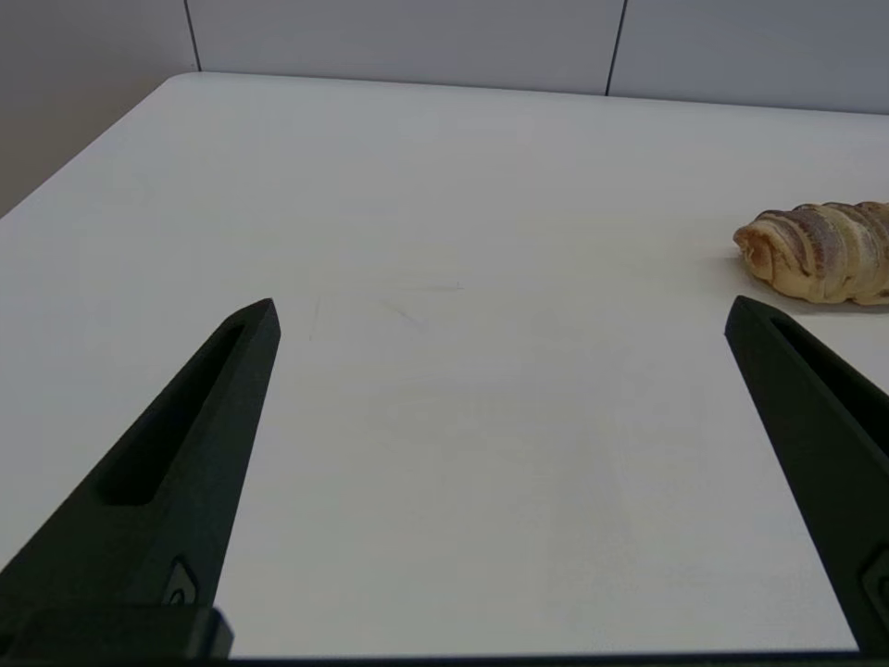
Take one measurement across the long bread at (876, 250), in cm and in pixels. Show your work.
Real size ≈ 5.9 cm
Endpoints: (876, 202), (876, 305)
Size in pixels = 305 - 202 = 103 px
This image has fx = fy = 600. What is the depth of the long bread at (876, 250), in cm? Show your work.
Depth = focal length · real size / size in pixels = 600 · 5.9 / 103 = 34.4 cm
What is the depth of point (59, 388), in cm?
26.3
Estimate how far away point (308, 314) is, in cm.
31.1
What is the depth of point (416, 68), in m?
0.587
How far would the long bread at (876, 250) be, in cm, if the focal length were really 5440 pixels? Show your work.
Depth = focal length · real size / size in pixels = 5440 · 5.9 / 103 = 311.6 cm
